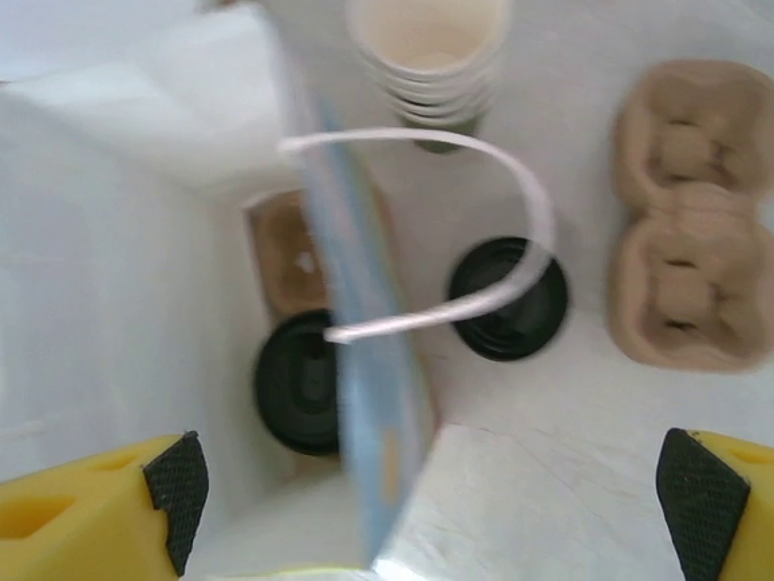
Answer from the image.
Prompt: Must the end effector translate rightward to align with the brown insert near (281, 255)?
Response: no

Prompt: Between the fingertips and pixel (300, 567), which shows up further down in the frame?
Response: pixel (300, 567)

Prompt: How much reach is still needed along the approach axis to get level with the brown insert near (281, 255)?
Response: 316 mm

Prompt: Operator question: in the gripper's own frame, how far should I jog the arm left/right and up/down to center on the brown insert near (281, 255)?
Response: left 117 mm, then down 111 mm

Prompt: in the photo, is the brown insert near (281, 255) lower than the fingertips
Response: no

